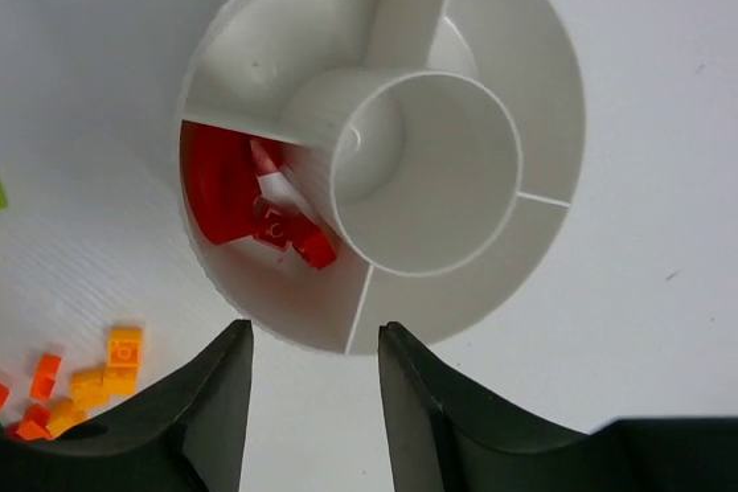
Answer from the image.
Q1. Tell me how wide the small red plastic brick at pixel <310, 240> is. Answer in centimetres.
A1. 1.4 cm

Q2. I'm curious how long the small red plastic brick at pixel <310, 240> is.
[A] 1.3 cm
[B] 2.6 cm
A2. [B]

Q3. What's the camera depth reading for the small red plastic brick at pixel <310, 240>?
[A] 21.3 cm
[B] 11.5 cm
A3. [A]

